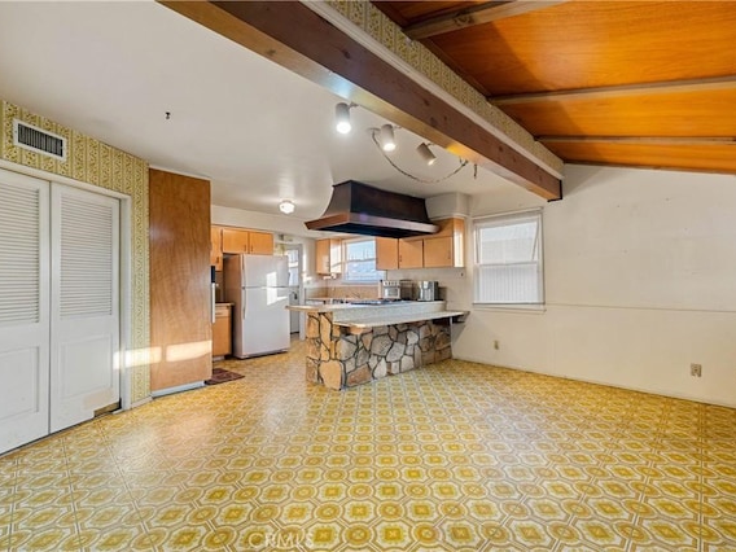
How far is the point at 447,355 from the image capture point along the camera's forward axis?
5563 mm

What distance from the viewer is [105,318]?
350 cm

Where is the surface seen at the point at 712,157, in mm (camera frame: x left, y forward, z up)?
(-3040, 3077, 1046)

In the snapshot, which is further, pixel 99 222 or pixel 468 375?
pixel 468 375

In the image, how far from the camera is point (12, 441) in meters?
2.76

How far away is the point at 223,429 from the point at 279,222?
4288 mm

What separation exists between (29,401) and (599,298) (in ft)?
18.0

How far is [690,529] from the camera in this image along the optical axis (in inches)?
68.7

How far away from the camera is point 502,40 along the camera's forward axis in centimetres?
182

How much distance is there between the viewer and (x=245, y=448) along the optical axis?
273cm

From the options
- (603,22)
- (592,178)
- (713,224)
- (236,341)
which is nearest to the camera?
(603,22)

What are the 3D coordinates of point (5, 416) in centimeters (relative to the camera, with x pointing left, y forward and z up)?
(263, 272, -102)

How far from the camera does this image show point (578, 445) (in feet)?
8.71

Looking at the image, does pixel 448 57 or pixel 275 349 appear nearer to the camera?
pixel 448 57

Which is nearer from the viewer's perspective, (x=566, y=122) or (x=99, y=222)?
(x=566, y=122)

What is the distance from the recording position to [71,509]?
2072mm

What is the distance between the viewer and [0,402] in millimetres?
2691

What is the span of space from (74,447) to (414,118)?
11.2 feet

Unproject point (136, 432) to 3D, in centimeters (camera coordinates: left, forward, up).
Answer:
(193, 309, -130)

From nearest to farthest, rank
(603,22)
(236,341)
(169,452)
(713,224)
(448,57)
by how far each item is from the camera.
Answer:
(603,22), (448,57), (169,452), (713,224), (236,341)

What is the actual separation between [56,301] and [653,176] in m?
5.79

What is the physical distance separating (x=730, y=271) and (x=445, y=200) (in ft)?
10.6

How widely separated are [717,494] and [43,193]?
5.10 metres
